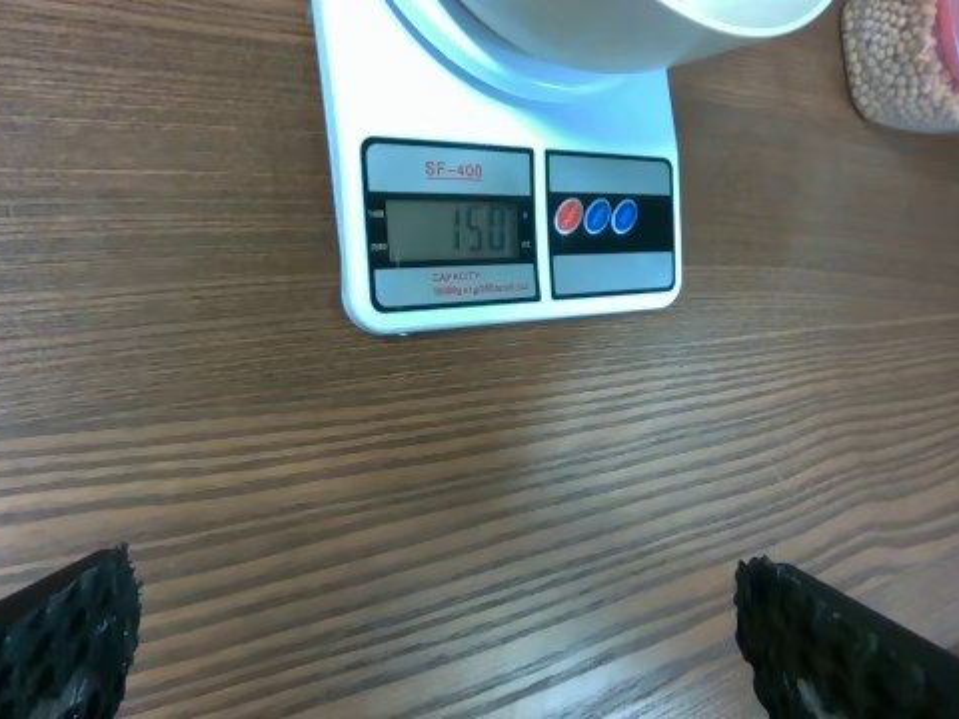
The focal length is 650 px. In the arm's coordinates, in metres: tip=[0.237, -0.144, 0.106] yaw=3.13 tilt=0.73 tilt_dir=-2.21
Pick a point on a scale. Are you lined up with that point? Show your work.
Scale: pixel (506, 150)
Where the gripper would land if lowered straight down: (266, 507)
Gap right in the picture ≈ 0.073 m
Gap up in the picture ≈ 0.124 m
Picture right, in the arm's axes = (cos(yaw), sin(yaw)) = (cos(3.13), sin(3.13)) = (-1.000, 0.012)
Picture up, in the arm's axes = (-sin(yaw), cos(yaw)) = (-0.012, -1.000)
Move = gap right × picture right + gap up × picture up = 0.073 × (-1.000, 0.012) + 0.124 × (-0.012, -1.000) = (-0.074, -0.123) m
Goal = tip + move = (0.237, -0.144) + (-0.074, -0.123) = (0.163, -0.267) m
Length of the move = √((-0.074)² + (-0.123)²) = 0.144 m
Lined up (within 0.02 m)? 0.144 ≥ 0.02, so no
